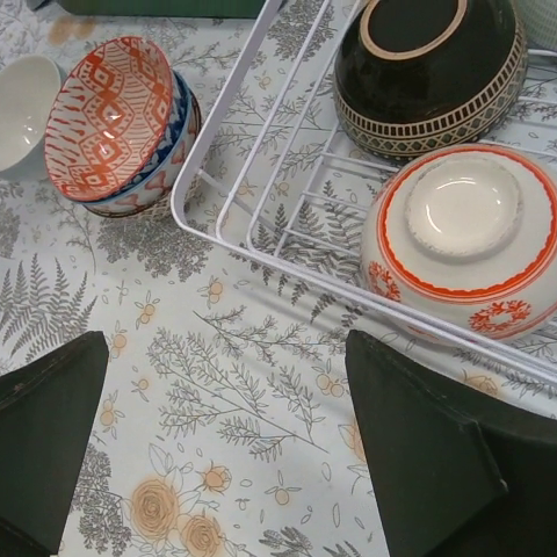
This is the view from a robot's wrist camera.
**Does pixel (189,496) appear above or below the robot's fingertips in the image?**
Below.

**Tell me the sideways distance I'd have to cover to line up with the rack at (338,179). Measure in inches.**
3.1 in to the right.

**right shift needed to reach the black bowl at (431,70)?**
Yes.

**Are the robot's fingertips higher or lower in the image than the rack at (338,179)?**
Lower.

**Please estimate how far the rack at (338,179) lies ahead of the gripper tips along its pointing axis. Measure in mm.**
183 mm.

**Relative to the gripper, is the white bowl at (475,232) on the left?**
No.

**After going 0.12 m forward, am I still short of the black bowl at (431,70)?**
Yes.

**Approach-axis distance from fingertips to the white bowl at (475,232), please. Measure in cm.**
6.5 cm.

